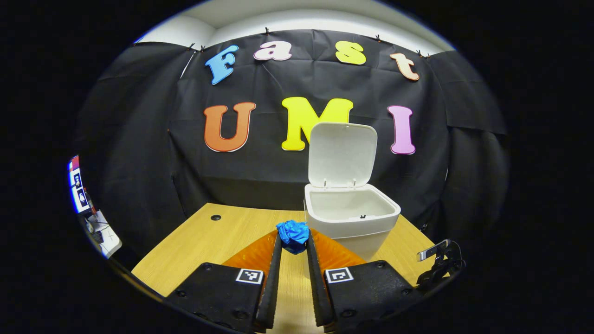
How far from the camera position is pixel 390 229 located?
21.7cm

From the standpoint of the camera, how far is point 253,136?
2.276 ft

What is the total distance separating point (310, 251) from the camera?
0.327 ft

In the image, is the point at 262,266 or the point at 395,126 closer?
the point at 262,266

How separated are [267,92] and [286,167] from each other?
1.458 feet

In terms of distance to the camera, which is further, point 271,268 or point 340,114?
point 340,114

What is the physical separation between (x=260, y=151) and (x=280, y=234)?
0.621 metres

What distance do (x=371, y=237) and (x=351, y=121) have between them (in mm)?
603

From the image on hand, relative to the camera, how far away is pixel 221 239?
1.537ft

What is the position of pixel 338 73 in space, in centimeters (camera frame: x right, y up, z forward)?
(22.6, 56.2, 59.1)

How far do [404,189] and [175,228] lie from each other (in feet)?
4.543

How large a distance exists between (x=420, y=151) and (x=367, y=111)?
401 mm

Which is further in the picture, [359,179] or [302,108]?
[302,108]

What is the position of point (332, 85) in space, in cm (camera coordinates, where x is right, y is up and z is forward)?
(18.7, 47.9, 61.6)

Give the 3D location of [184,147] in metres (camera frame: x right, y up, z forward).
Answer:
(-0.618, 0.141, 0.657)

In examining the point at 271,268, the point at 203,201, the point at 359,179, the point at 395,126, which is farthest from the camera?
the point at 203,201

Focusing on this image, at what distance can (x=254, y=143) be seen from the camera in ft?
2.297

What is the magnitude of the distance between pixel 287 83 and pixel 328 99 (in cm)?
22.0

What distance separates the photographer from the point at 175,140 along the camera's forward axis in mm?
631

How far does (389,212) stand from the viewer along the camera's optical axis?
0.261 meters

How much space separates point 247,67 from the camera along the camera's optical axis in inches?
23.24

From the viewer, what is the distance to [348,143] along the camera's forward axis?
35.6 cm

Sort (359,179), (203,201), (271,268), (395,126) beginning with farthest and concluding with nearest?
(203,201) > (395,126) > (359,179) > (271,268)
